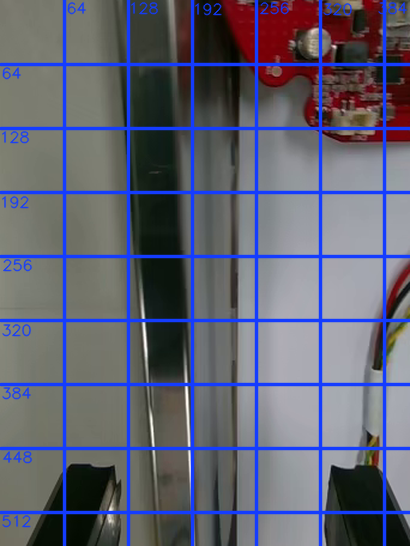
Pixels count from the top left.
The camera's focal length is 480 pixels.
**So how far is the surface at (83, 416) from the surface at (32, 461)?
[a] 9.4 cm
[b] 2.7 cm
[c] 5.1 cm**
b

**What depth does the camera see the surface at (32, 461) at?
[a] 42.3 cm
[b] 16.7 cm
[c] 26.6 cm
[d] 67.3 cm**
b

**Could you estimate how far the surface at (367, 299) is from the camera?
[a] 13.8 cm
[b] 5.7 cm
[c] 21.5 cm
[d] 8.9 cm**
a

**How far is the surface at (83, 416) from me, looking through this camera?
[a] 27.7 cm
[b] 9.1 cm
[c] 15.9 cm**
c

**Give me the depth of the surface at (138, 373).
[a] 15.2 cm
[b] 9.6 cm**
a

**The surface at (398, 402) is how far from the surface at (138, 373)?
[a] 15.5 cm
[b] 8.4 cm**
b

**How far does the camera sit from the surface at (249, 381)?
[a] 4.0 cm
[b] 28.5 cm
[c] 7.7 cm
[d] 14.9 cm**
d

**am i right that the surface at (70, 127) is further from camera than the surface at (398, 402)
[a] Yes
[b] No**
b

